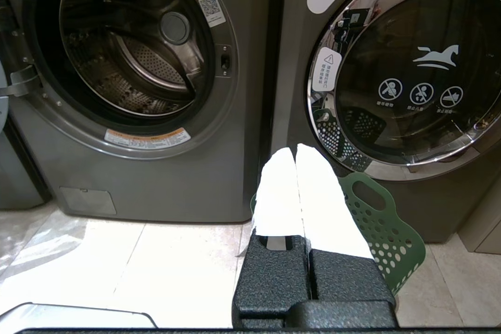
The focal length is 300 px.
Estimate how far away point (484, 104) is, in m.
0.735
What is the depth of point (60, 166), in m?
0.904
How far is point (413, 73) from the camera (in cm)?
69.1
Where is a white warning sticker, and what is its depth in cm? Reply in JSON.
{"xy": [329, 58], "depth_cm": 67.2}
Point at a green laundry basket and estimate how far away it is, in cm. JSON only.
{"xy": [397, 246], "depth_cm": 77.6}
